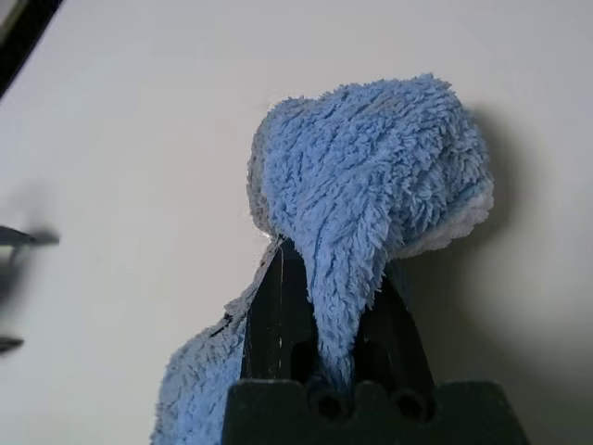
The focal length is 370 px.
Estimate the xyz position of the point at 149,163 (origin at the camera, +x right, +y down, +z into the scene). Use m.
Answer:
(-0.101, -0.042, 0.260)

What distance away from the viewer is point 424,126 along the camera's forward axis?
0.288 feet

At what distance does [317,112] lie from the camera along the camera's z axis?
0.101 m

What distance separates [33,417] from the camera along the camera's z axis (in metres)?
0.235

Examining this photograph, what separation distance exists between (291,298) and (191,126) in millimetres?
190

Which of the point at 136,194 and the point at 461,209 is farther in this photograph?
the point at 136,194

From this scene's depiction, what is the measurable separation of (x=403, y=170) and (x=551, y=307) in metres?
0.060

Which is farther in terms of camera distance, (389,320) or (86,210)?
(86,210)

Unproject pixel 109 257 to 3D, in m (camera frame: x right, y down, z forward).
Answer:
(-0.124, 0.024, 0.249)

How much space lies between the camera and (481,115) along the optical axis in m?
0.130

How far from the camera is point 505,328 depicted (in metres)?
0.105

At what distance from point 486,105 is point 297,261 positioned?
92mm

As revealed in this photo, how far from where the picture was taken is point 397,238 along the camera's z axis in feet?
0.279

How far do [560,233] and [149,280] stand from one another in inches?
7.73

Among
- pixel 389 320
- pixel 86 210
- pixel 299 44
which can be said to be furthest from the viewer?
pixel 86 210

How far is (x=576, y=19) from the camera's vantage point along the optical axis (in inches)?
4.79

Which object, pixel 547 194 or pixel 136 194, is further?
pixel 136 194

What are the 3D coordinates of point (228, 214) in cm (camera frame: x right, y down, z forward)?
(-3.3, -0.4, 19.1)

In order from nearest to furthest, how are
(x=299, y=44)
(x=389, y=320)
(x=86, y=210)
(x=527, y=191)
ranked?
(x=389, y=320) < (x=527, y=191) < (x=299, y=44) < (x=86, y=210)

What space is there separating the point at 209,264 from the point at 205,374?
82 mm

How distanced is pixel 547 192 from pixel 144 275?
7.96 inches

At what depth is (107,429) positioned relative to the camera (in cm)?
19.0

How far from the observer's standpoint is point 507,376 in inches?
4.01
